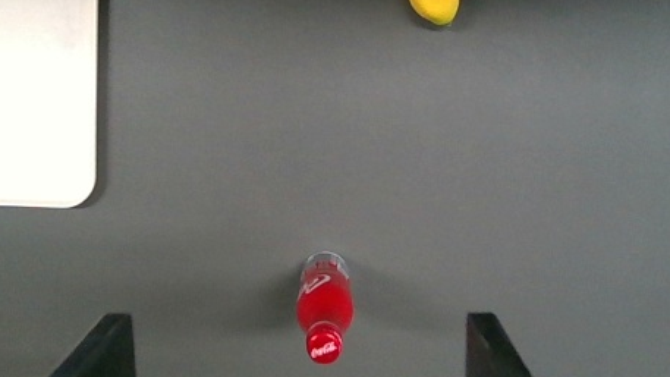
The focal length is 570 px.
Prompt: Is the coke bottle @ x=326, y=308 beyond where the jaws end up after a 10 cm advance along their pointing direction? True or false?
Response: true

